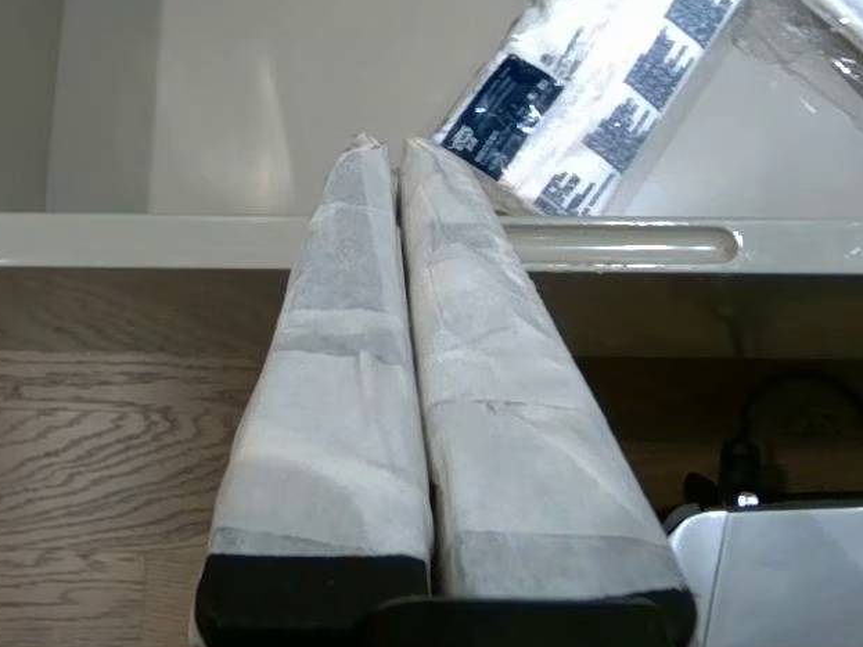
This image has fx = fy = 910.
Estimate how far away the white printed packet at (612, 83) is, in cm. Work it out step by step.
Physical span ≈ 9.5 cm
Opposite edges: (519, 18), (663, 119)
Span in pixels = √((663 − 519)² + (119 − 18)²) = 176 px
Distance from the camera = focal length × physical span / span in pixels = 910 × 9.5 / 176 = 49.1 cm
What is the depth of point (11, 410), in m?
0.856
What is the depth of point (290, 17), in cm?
54.0
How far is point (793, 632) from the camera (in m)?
0.551
